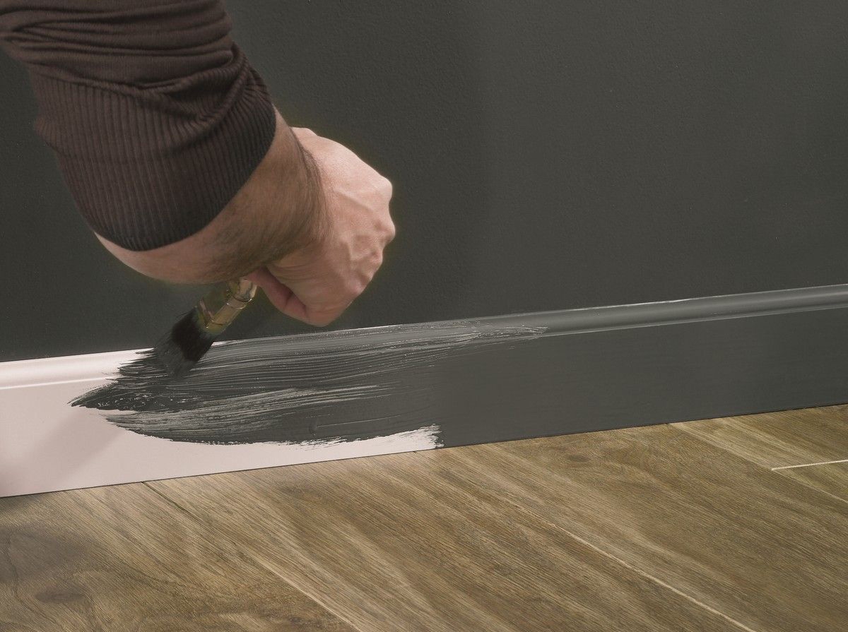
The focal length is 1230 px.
[request] I'd like the distance from the camera to the brush bristles at <183, 344>. Give it in cm. Just the number.
[reply] 75.9
